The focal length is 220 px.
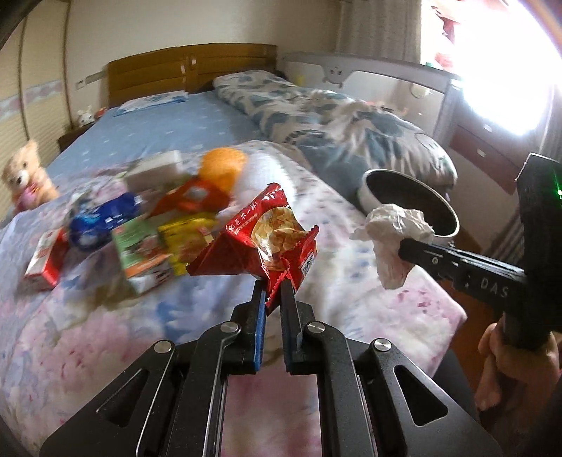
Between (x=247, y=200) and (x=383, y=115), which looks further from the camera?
(x=383, y=115)

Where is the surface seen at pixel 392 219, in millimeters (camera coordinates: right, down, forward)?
(88, -8, 139)

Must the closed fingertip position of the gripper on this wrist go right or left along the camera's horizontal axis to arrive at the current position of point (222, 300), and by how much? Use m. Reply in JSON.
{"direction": "left", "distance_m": 0.043}

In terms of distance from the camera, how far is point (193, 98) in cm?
148.6

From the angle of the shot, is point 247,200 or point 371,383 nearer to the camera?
point 371,383

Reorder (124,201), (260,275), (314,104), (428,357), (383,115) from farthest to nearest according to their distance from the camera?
(314,104) → (383,115) → (124,201) → (428,357) → (260,275)

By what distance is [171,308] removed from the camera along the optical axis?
0.568ft

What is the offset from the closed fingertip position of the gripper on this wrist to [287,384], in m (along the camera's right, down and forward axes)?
(0.012, 0.078, 0.001)

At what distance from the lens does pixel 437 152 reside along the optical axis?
48.7 cm

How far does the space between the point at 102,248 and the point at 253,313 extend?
232 mm

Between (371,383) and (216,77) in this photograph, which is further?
(216,77)

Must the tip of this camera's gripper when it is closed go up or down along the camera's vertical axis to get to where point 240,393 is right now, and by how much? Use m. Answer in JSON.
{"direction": "down", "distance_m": 0.083}

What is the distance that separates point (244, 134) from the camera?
0.787 m

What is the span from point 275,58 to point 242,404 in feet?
8.392

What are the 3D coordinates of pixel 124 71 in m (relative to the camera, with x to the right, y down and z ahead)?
(-1.421, -1.543, 1.301)

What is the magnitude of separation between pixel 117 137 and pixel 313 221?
1080 mm

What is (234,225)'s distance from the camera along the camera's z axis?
12.2cm

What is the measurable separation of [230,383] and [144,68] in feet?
7.876

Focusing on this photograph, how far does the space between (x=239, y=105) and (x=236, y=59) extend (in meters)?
1.167

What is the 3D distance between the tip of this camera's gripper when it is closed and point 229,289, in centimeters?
7.6

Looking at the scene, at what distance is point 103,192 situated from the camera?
31.3 centimetres

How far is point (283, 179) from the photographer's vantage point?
0.784 ft

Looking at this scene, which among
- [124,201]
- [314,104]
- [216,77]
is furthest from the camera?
[216,77]

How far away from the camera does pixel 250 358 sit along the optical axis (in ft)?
0.206

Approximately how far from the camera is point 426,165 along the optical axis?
1.490ft

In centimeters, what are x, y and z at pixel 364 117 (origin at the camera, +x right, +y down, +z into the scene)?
(31.2, -37.4, 60.1)
